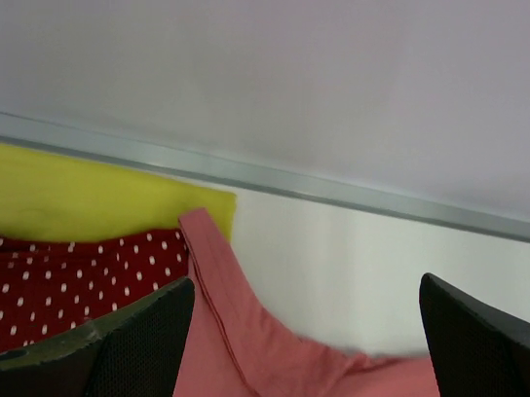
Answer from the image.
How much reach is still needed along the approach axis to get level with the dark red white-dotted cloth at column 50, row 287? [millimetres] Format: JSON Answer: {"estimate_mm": 57}
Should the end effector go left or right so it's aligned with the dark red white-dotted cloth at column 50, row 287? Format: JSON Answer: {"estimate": "left"}
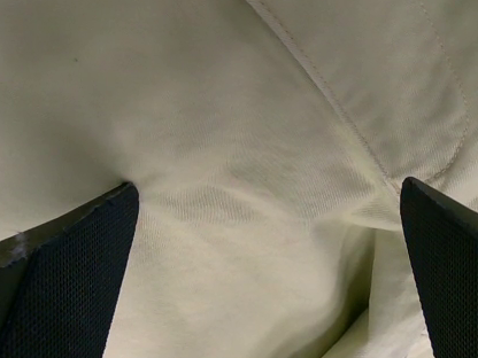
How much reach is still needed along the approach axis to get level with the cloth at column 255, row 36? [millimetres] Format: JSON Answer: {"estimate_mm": 24}
